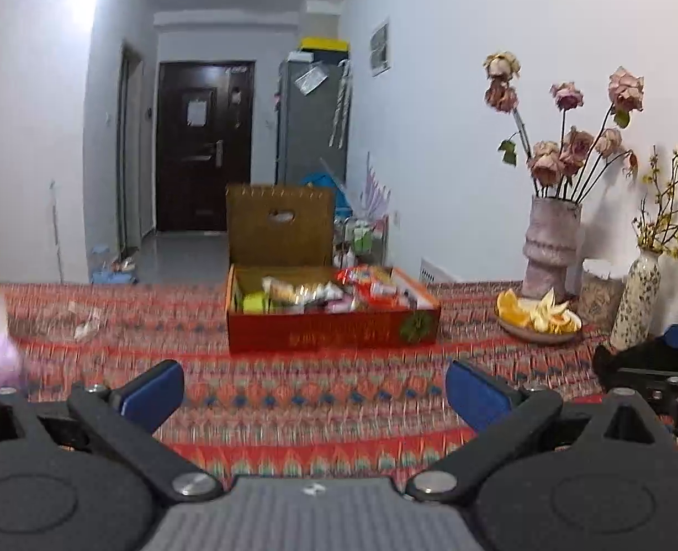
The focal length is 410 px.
> What's the distance to pixel <171, 52> from the camera position? Use m. Just the number.
3.97
> is pixel <139, 164> closer than 3 m to the camera
no
> Need depth of pixel <287, 263> from the camera. Use m. Just the number.
1.41
> Where along the depth axis is pixel <116, 3>, counting from the camera? Use m. Just the number.
2.38
> Pixel <200, 327> or pixel <266, 35>: which one is farther away from the camera?
pixel <266, 35>
> Give an estimate of the distance between pixel <266, 35> and pixel <375, 243>. Use m. Just the number.
3.34
